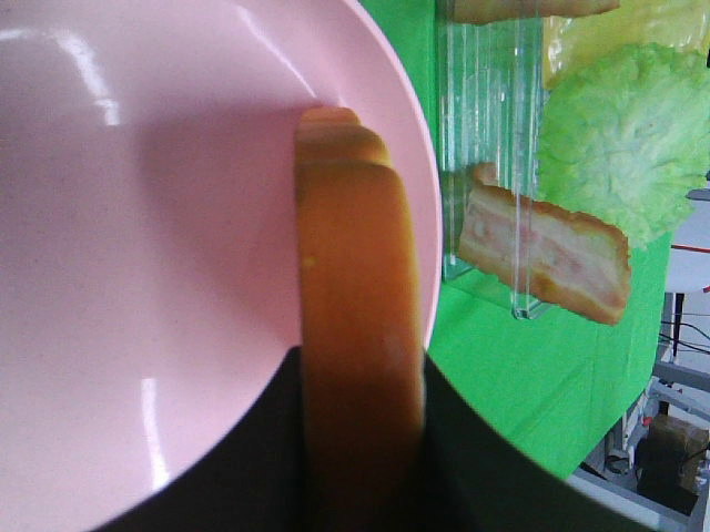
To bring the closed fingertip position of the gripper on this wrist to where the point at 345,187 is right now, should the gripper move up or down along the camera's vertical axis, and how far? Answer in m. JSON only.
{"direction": "up", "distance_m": 0.040}

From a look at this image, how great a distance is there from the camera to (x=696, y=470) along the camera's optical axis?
3145mm

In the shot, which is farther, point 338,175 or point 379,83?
point 379,83

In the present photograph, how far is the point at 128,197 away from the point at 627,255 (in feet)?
0.576

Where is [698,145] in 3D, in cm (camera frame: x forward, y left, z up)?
(32.4, -20.2, 5.6)

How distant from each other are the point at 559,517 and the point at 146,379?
140mm

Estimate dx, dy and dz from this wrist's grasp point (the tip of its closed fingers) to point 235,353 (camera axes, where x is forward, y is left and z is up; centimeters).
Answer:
(7.2, 4.1, -0.7)

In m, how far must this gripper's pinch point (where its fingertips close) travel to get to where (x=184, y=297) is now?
0.077

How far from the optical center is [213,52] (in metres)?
0.165

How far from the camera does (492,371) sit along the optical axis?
0.346m

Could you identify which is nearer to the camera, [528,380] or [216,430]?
[216,430]

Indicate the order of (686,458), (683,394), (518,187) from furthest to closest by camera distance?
(683,394) → (686,458) → (518,187)

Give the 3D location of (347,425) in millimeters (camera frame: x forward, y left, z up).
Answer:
(80, 1, -27)

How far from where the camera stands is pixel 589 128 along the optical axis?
321 millimetres

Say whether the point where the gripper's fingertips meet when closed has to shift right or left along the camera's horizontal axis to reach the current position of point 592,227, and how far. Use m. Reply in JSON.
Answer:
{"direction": "right", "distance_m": 0.095}

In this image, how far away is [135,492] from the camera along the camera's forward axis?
174mm

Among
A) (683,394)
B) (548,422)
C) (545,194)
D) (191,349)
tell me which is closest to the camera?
(191,349)

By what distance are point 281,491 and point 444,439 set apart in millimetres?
25

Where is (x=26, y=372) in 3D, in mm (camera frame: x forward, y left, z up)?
(145, 86, -34)

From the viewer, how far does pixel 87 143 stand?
146 millimetres

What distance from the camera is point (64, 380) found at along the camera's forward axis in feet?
0.499

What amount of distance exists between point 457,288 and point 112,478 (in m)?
0.192

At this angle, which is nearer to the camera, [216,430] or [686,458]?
[216,430]

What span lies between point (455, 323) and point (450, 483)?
241 mm

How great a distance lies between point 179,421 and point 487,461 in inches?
5.27

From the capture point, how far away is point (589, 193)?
0.329m

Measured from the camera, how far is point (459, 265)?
282mm
